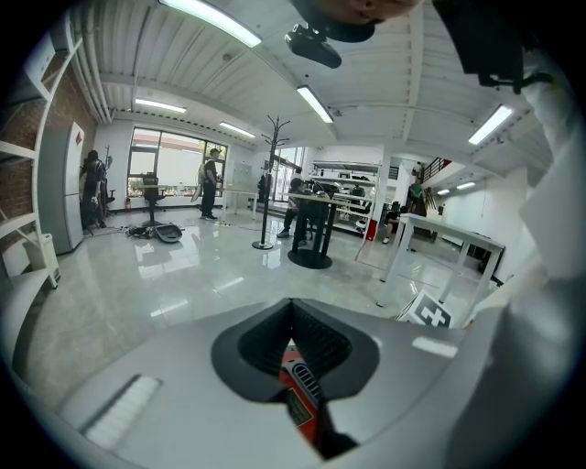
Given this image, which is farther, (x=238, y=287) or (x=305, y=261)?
(x=305, y=261)

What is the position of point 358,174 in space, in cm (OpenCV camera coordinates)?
(182.5, -160.2, 335.9)

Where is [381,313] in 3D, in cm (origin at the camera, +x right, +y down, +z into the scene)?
(66.2, 58.6, 82.5)

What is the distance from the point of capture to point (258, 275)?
1.156 meters

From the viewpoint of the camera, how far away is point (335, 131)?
3133mm

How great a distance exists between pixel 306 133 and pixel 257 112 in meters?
1.537

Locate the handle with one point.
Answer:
(301, 386)

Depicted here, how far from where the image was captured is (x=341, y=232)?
347.6 centimetres

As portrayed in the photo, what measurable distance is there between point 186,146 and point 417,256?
7.035 meters

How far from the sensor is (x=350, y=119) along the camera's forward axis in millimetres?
2486

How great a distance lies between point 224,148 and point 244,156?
0.820 metres

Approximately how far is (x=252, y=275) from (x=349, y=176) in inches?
130.24

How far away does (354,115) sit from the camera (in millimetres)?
2306

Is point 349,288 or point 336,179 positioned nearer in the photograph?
point 349,288

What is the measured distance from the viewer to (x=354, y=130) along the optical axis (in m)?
2.911

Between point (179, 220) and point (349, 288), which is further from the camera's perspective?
point (179, 220)

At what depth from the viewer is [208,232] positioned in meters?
2.004

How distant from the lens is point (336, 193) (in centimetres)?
340.3
